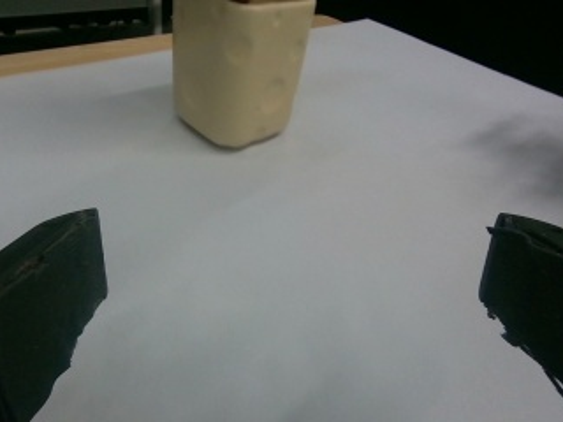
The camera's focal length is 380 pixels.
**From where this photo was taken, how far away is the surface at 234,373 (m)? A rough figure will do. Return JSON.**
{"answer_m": 0.18}

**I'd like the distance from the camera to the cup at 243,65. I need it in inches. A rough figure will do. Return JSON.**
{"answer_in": 10}

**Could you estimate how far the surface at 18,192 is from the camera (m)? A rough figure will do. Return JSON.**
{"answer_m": 0.24}

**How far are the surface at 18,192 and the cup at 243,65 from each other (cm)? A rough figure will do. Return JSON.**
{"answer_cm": 17}

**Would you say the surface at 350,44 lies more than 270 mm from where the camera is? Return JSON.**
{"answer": true}

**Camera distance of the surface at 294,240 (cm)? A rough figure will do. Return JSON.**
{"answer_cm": 25}

